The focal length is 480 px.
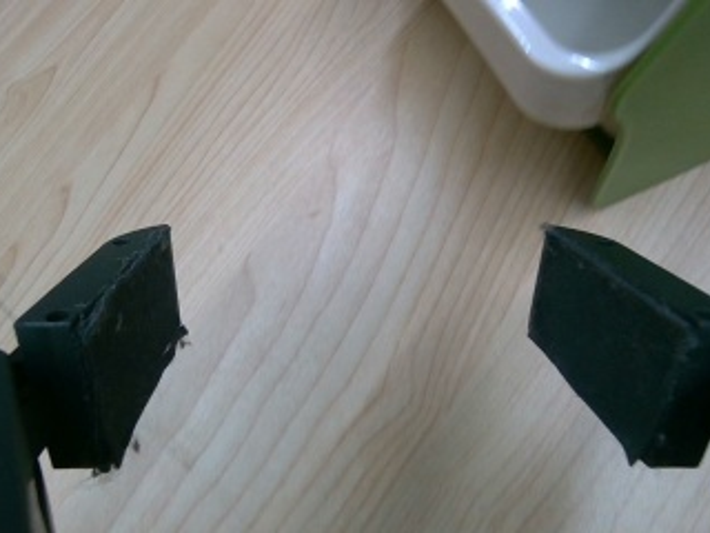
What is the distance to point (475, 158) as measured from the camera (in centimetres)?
17.3

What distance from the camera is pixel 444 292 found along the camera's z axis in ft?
0.517

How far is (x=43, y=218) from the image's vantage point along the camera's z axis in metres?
0.198

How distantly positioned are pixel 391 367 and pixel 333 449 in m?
0.030

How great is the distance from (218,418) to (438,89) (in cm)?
14.4

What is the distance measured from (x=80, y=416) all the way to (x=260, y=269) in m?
0.106

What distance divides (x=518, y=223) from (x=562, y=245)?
0.071 m

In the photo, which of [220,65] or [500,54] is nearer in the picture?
[500,54]

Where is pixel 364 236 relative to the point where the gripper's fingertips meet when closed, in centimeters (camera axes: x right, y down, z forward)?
(0.6, -0.6, 6.1)

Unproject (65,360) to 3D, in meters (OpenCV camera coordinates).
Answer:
(-0.040, 0.013, 0.064)

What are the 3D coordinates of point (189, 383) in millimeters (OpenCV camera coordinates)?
(-56, 40, 160)

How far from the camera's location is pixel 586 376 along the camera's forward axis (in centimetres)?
8.9

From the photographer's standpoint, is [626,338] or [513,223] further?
[513,223]

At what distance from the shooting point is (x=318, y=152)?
0.610 ft

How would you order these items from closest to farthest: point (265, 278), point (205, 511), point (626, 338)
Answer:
point (626, 338)
point (205, 511)
point (265, 278)

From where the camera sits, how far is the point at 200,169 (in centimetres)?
19.3

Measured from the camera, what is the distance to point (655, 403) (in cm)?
7.4

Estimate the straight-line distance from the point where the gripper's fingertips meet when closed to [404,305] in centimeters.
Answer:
5.6

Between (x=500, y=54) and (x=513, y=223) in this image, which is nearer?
(x=500, y=54)

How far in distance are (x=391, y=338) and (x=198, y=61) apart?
0.157 meters

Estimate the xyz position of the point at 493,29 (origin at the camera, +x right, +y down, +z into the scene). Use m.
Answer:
(0.034, -0.058, 0.119)

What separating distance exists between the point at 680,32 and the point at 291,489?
14.5 centimetres

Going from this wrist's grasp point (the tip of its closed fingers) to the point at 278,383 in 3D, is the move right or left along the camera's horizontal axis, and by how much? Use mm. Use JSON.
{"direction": "left", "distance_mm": 22}

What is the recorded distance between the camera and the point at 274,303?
0.166 m

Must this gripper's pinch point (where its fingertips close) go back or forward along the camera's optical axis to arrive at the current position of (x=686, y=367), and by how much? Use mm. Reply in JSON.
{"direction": "back", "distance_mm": 38}

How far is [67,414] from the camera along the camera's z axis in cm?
6.7

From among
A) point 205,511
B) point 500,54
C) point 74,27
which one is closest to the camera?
point 500,54
